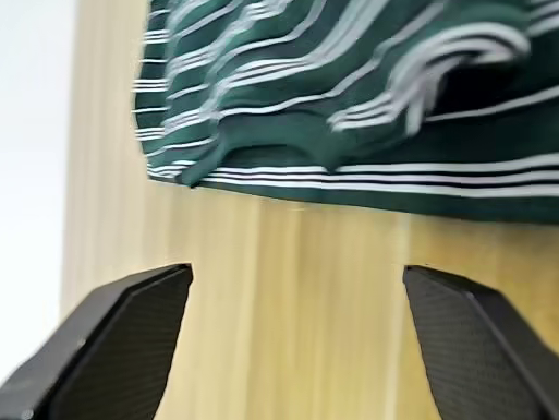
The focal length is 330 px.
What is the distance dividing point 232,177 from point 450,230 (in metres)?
0.130

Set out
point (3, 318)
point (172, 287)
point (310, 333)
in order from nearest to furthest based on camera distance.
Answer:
point (172, 287), point (310, 333), point (3, 318)

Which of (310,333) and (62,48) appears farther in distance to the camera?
(62,48)

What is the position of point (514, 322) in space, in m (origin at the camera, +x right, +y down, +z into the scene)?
(0.044, 0.021, 0.059)

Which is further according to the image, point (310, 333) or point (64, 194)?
point (64, 194)

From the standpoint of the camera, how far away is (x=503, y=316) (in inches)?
2.33

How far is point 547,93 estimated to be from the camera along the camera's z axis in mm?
93

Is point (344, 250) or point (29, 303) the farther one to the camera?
point (29, 303)

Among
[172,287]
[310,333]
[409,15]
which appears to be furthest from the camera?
[310,333]

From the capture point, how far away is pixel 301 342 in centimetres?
16.0

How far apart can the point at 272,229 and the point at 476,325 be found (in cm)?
12.8

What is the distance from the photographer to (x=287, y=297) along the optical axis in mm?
169

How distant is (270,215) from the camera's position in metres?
0.182

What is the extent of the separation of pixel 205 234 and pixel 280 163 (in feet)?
0.294

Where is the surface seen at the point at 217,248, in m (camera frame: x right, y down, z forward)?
(-0.041, 0.026, 0.220)

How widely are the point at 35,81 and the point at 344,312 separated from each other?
2.282 ft

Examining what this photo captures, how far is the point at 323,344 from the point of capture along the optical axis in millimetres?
150

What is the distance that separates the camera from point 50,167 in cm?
61.5

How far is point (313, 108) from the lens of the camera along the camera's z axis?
15.5 centimetres

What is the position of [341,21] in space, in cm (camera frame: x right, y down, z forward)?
(2.6, -7.9, 14.3)

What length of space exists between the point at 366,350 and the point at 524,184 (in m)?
0.084

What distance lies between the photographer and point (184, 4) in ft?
0.818

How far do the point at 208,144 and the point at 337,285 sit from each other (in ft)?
0.426
